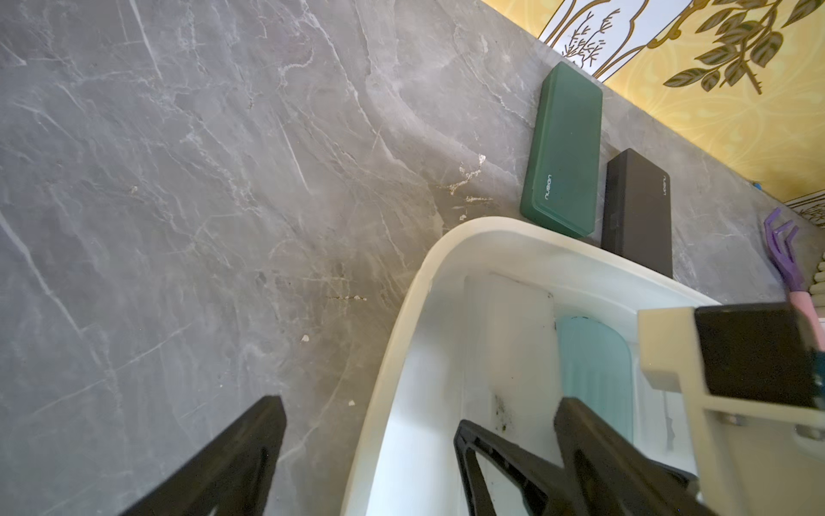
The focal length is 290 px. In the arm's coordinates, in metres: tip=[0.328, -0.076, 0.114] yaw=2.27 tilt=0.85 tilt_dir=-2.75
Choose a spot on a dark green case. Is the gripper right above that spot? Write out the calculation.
Dark green case: at (561, 151)
Where the gripper would land: (392, 401)
Offset right in the image: about 0.190 m
Offset up in the image: about 0.204 m
Image right, in the arm's axes = (cos(yaw), sin(yaw)) = (cos(2.27), sin(2.27)) = (-0.644, 0.765)
Image up, in the arm's axes = (-sin(yaw), cos(yaw)) = (-0.765, -0.644)
Move = offset right * image right + offset up * image up = 0.190 * (-0.644, 0.765) + 0.204 * (-0.765, -0.644) = (-0.278, 0.014) m
New position = tip + move = (0.328, -0.076) + (-0.278, 0.014) = (0.050, -0.062) m
Distance to move = sqrt((-0.278)^2 + 0.014^2) = 0.278 m
Lined up (within 0.02 m)? 0.278 >= 0.02, so no
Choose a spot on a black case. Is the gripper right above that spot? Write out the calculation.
Black case: at (637, 209)
Where the gripper would land: (392, 401)
Offset right in the image: about 0.282 m
Offset up in the image: about 0.157 m
Image right, in the arm's axes = (cos(yaw), sin(yaw)) = (cos(2.27), sin(2.27)) = (-0.644, 0.765)
Image up, in the arm's axes = (-sin(yaw), cos(yaw)) = (-0.765, -0.644)
Move = offset right * image right + offset up * image up = 0.282 * (-0.644, 0.765) + 0.157 * (-0.765, -0.644) = (-0.302, 0.115) m
New position = tip + move = (0.328, -0.076) + (-0.302, 0.115) = (0.026, 0.039) m
Distance to move = sqrt((-0.302)^2 + 0.115^2) = 0.323 m
Lined up (within 0.02 m)? 0.323 >= 0.02, so no
